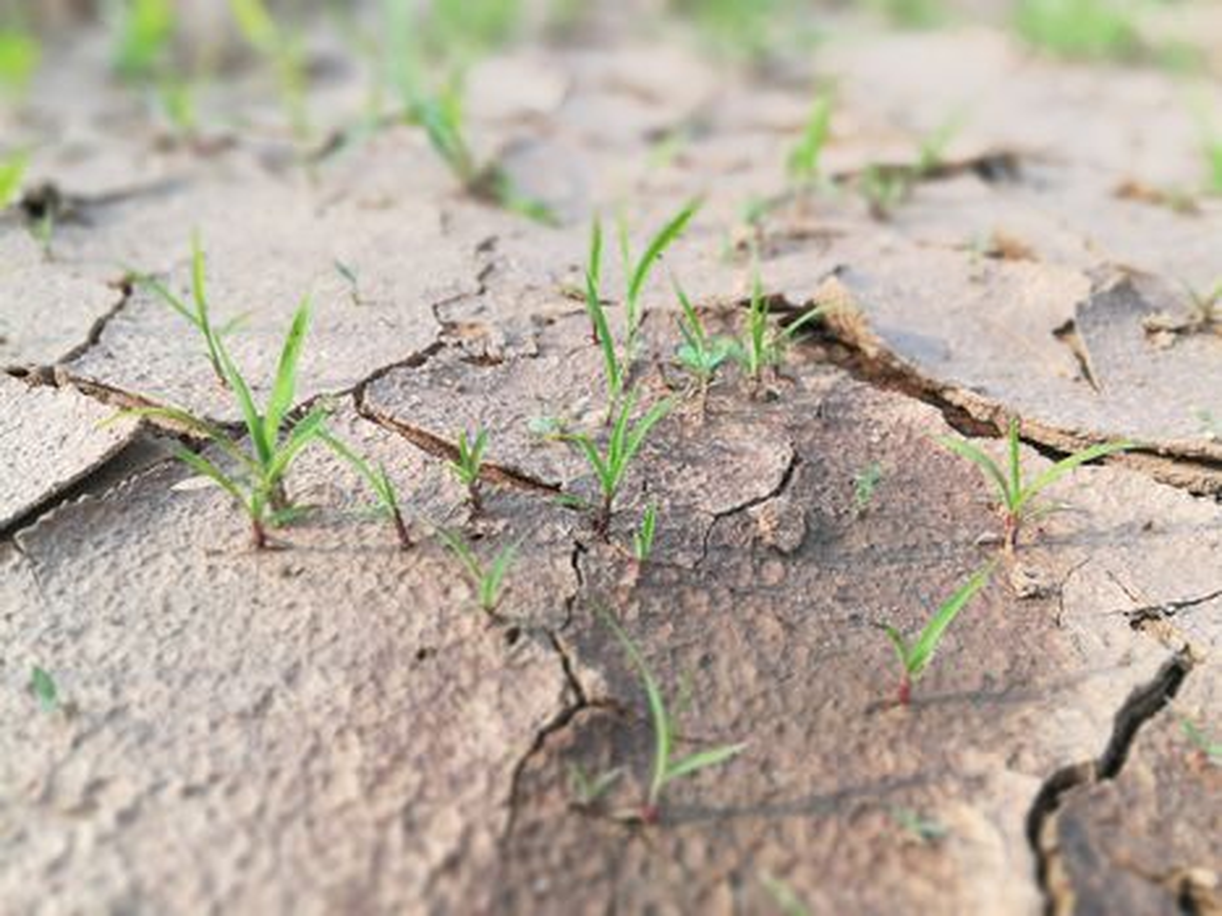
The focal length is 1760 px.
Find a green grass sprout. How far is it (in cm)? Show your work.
Position in the image: (260, 435)
Opposite edges: (255, 548), (304, 299)
Span in pixels = sqrt((304 - 255)^2 + (548 - 299)^2) = 254 px
True span ≈ 5.9 cm
Distance from the camera = focal length * true span / span in pixels = 1760 * 5.9 / 254 = 40.9 cm
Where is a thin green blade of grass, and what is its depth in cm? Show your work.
Position in the image: (286, 372)
Opposite edges: (270, 443), (307, 297)
Span in pixels = sqrt((307 - 270)^2 + (443 - 297)^2) = 151 px
True span ≈ 3.5 cm
Distance from the camera = focal length * true span / span in pixels = 1760 * 3.5 / 151 = 40.8 cm
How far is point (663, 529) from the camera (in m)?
0.43
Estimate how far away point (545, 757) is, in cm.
37.4
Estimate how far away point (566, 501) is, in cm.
42.8
